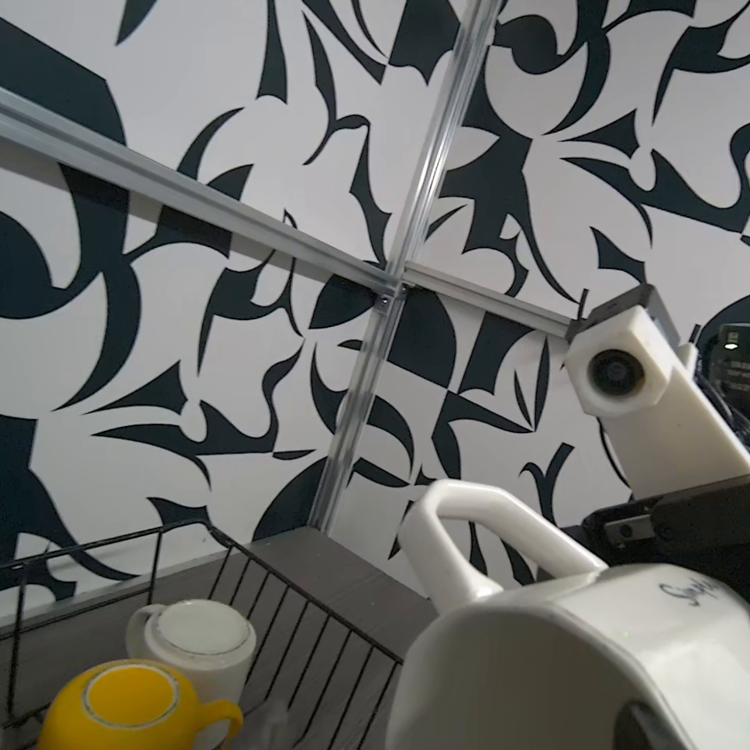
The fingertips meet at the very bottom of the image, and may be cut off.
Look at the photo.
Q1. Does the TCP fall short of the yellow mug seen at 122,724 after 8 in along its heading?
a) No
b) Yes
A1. a

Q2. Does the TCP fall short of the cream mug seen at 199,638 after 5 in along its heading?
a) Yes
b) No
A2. a

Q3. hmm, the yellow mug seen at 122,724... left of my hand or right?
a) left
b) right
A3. a

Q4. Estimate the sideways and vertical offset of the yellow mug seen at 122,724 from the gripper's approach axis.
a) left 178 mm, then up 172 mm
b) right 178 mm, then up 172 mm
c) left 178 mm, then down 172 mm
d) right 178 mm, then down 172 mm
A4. c

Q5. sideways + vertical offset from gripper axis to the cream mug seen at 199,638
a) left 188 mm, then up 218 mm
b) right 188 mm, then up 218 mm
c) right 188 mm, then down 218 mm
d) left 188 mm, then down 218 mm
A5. d

